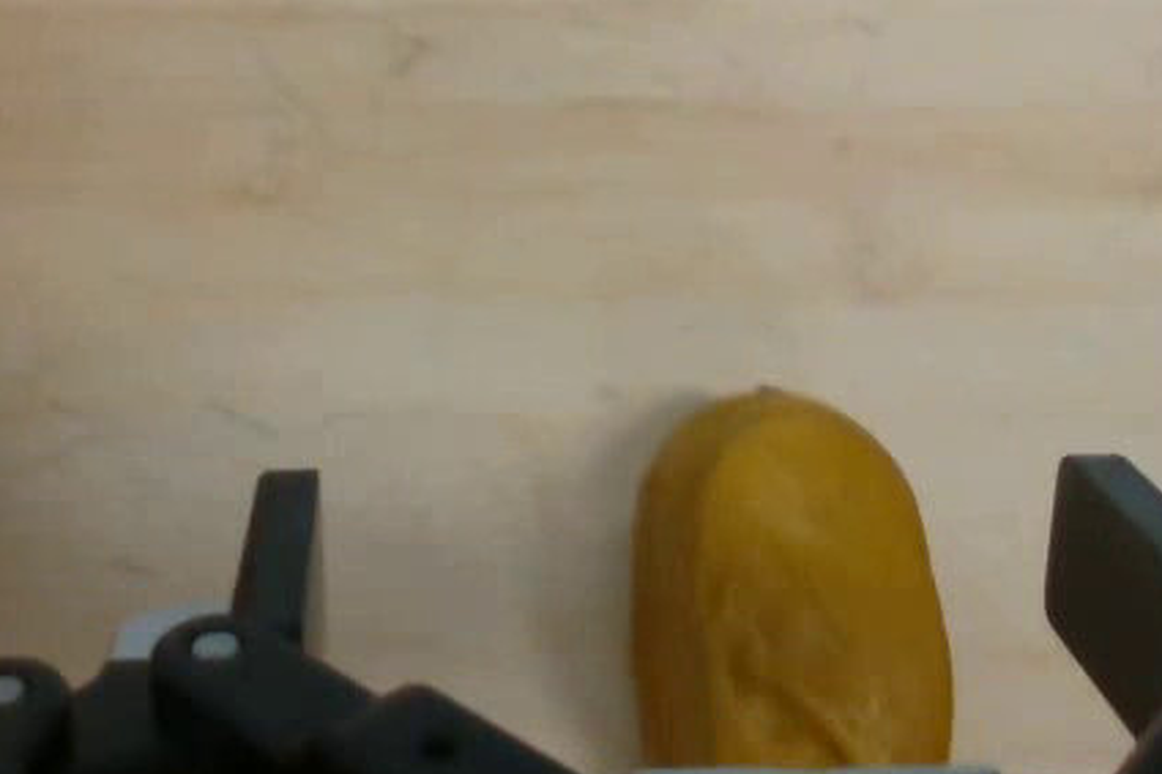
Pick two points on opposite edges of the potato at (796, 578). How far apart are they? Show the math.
Real size: about 5.9 cm
Opposite edges: (630, 578), (933, 578)
Size in pixels = 933 - 630 = 303 px
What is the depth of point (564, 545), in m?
0.34
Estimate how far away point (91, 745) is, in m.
0.13
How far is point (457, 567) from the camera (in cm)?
34.1
